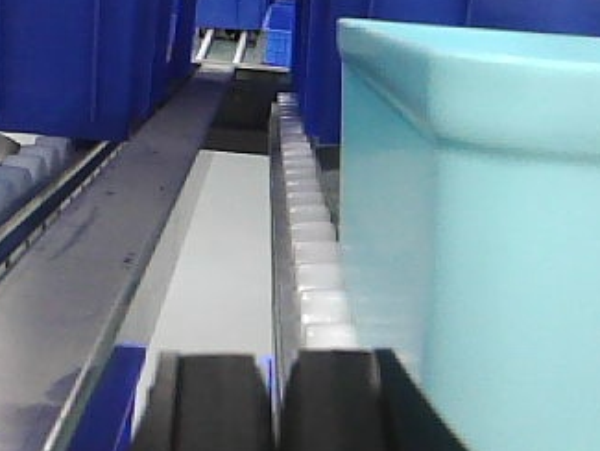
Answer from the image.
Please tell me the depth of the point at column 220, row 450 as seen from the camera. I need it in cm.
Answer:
9.3 cm
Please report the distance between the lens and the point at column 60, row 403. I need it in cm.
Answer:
26.7 cm
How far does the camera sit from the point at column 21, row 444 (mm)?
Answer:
245 mm
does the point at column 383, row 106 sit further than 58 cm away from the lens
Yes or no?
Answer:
no
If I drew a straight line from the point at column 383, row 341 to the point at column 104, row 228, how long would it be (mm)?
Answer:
194 mm
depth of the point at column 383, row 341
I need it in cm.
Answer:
28.0 cm
